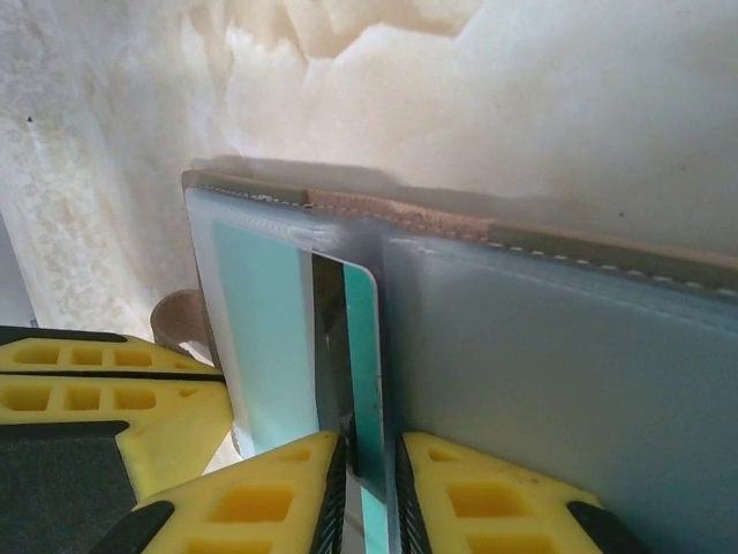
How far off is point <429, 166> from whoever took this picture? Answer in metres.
It's 0.075 metres away.
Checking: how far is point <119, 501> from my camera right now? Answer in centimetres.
Approximately 10.9 centimetres.
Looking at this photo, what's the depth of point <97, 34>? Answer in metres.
0.156 metres or so.
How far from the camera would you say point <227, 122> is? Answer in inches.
Its depth is about 4.5 inches.
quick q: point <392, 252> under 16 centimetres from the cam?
yes
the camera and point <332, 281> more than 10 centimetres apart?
no
